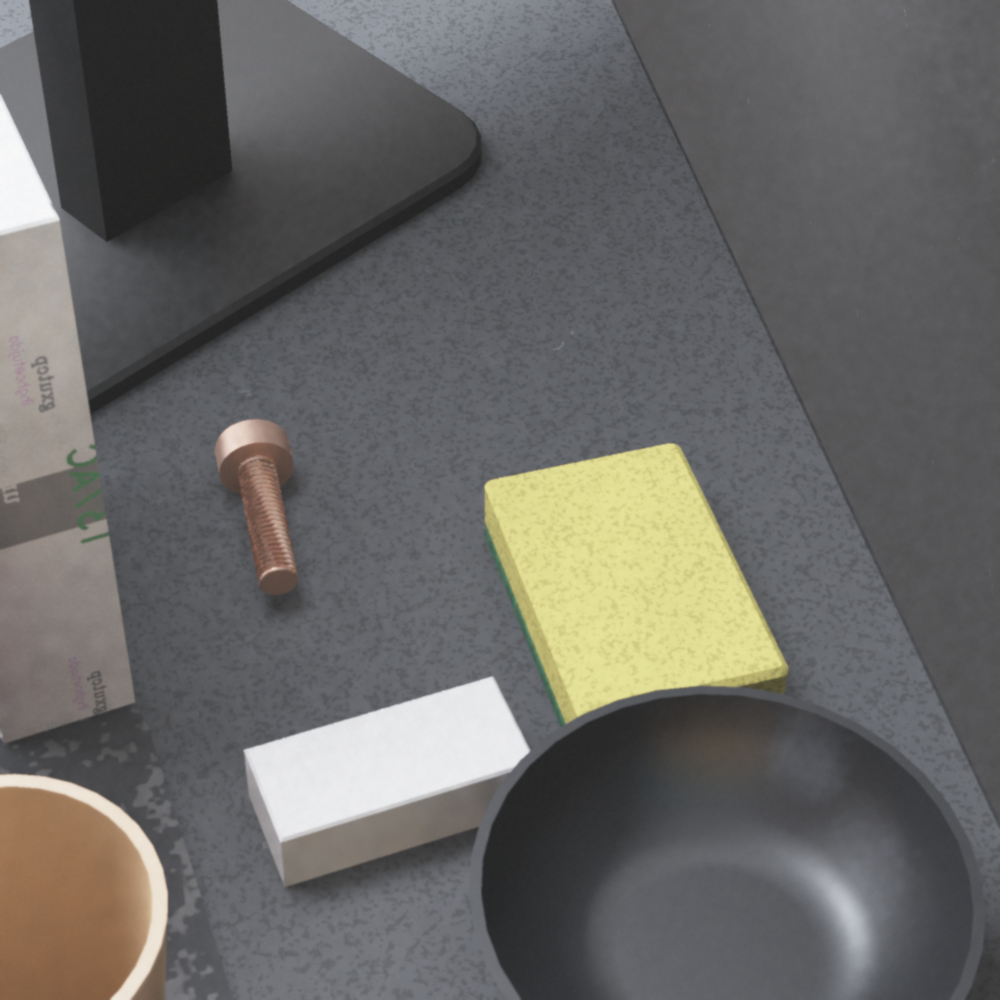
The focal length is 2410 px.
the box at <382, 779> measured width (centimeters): 4
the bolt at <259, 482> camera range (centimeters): 72
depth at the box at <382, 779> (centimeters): 64
